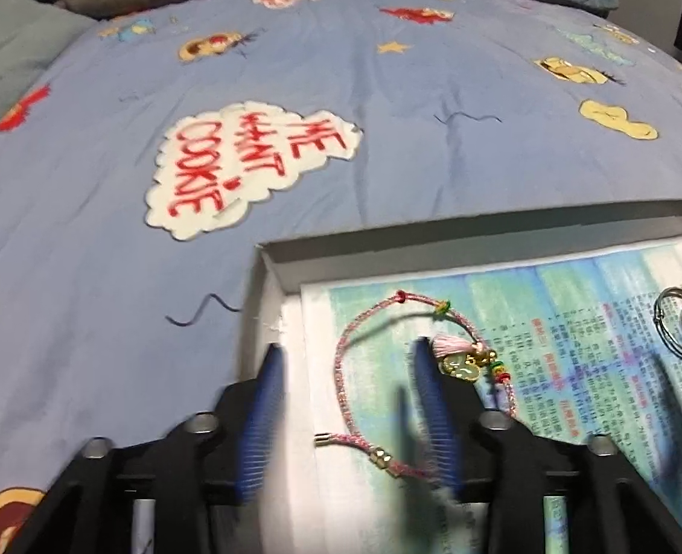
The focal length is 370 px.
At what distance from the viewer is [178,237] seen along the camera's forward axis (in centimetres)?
19.8

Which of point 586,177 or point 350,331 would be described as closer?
point 350,331

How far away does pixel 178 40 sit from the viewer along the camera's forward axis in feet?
1.49

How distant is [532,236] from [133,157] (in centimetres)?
28.3

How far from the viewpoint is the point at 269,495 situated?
0.12 m

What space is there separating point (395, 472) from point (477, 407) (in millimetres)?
55

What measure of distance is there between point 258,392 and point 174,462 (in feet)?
0.11

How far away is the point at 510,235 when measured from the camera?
16.3 centimetres

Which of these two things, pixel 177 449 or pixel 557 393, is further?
pixel 557 393

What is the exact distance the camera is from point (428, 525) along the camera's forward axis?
0.11 meters

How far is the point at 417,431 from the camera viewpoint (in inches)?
5.23

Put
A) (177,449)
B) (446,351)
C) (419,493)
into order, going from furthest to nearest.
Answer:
(446,351)
(419,493)
(177,449)

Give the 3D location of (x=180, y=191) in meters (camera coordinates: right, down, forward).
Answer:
(-0.105, -0.055, 0.223)

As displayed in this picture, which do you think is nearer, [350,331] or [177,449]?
[177,449]

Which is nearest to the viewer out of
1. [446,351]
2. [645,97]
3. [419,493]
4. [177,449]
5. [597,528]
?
[597,528]

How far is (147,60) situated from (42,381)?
0.46 meters

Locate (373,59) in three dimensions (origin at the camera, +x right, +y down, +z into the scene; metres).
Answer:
(0.036, -0.241, 0.361)

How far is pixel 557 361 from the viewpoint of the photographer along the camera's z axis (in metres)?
0.14

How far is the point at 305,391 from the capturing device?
0.14 metres

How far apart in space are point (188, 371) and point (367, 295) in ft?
0.29

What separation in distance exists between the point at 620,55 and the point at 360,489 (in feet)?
2.60

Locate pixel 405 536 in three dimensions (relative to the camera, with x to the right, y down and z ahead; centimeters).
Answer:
(2.2, 9.3, 10.7)

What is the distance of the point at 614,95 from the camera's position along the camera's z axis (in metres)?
0.33
